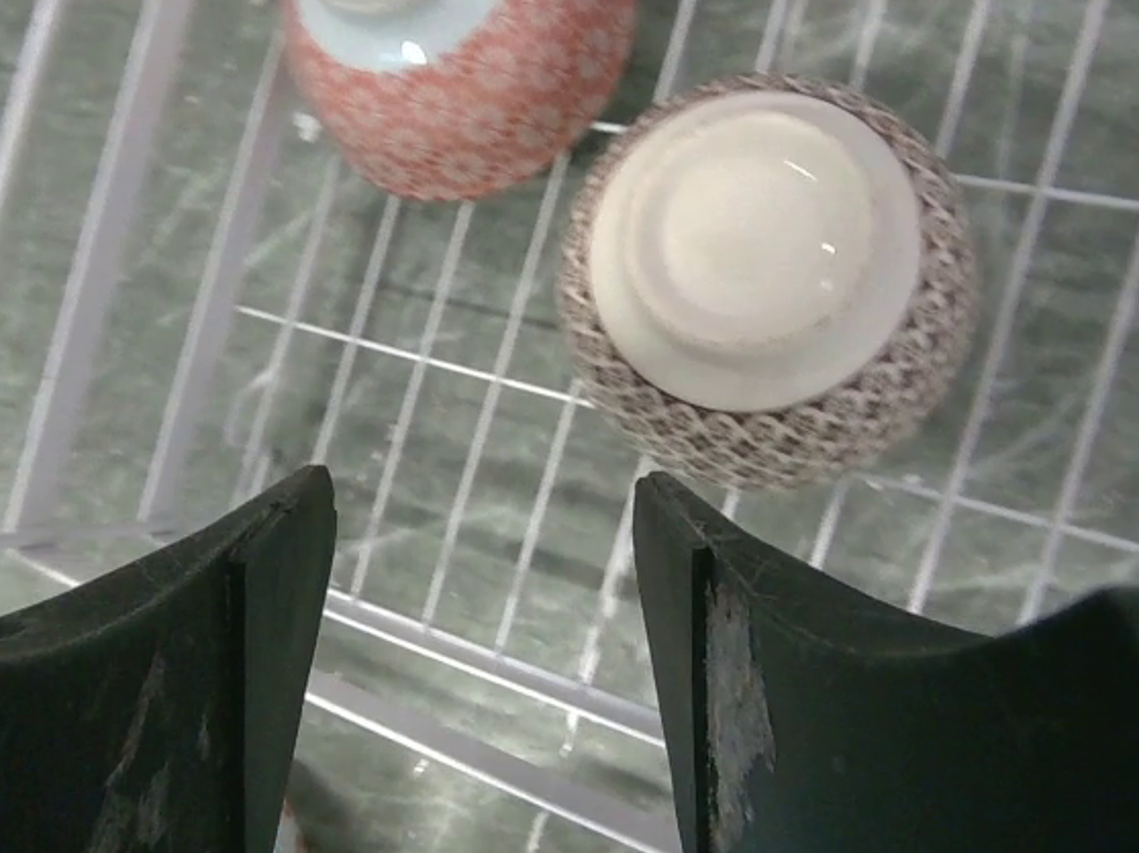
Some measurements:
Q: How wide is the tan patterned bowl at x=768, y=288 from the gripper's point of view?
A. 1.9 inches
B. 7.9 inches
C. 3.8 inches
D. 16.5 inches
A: C
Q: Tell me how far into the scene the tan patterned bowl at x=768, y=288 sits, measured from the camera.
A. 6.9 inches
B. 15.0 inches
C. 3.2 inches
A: A
